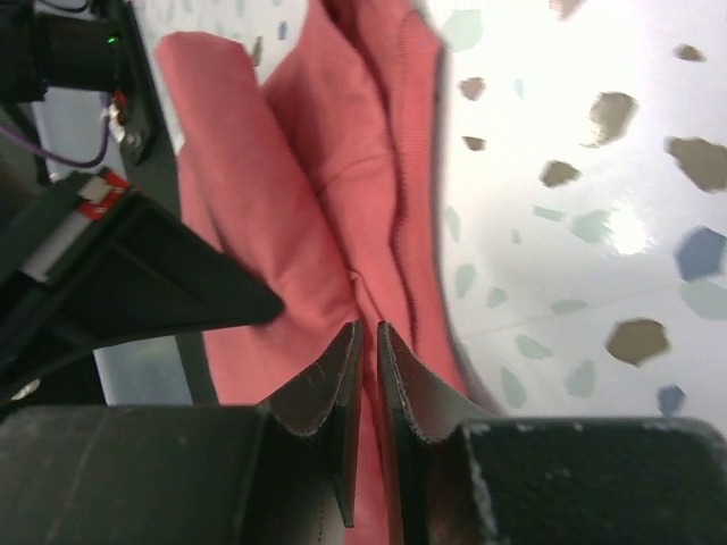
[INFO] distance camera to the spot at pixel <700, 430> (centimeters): 3.3
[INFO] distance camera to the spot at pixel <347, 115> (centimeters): 21.2
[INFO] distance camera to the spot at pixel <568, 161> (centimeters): 14.8
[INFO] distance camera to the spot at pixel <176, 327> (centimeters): 20.3
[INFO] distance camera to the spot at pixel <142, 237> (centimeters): 19.3
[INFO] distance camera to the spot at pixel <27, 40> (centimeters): 35.6
